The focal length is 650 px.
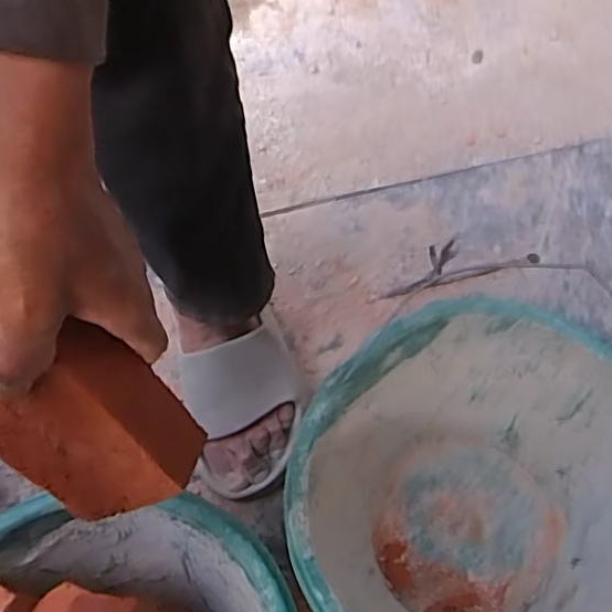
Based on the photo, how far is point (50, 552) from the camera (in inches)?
18.94

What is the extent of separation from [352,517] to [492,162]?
1.612ft

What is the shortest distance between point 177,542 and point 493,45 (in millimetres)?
796

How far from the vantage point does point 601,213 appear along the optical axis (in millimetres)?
750

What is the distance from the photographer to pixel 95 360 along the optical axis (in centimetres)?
33.1

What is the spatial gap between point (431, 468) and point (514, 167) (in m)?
0.405

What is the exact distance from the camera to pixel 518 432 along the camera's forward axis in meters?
0.581

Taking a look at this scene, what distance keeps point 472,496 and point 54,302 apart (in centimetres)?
44.2

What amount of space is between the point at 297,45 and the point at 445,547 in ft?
2.345

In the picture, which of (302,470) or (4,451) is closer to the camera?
(4,451)

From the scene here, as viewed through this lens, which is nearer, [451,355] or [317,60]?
[451,355]

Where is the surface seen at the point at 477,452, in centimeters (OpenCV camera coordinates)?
(16.4, 14.0, 61.0)

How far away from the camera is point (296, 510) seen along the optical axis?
44.2 centimetres

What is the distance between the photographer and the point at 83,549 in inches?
19.30

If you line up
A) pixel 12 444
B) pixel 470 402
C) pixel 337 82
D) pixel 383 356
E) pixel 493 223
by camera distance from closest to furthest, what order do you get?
pixel 12 444 → pixel 383 356 → pixel 470 402 → pixel 493 223 → pixel 337 82

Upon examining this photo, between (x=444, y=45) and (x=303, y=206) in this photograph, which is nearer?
(x=303, y=206)

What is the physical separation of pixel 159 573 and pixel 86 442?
22.9 cm

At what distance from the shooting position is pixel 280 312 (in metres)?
0.723

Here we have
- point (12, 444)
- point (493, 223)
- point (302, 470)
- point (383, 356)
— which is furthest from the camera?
point (493, 223)

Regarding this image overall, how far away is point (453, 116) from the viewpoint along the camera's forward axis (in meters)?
0.857

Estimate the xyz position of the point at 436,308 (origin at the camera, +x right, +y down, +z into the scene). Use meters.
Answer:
(0.104, 0.002, 0.507)

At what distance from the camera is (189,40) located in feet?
1.114

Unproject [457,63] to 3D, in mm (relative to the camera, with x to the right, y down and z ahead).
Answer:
(218, -347, 913)
